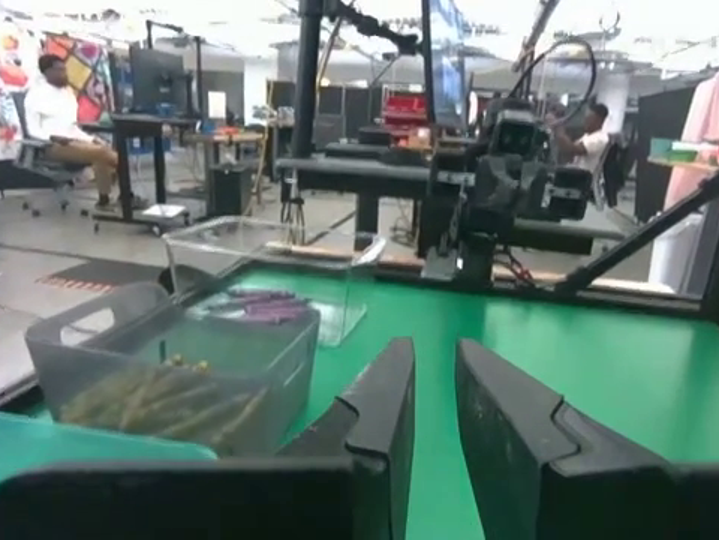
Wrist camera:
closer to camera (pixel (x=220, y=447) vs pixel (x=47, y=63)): pixel (x=220, y=447)
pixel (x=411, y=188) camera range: 1.08 meters
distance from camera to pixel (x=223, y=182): 4.32 meters
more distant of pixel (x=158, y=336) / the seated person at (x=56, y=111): the seated person at (x=56, y=111)
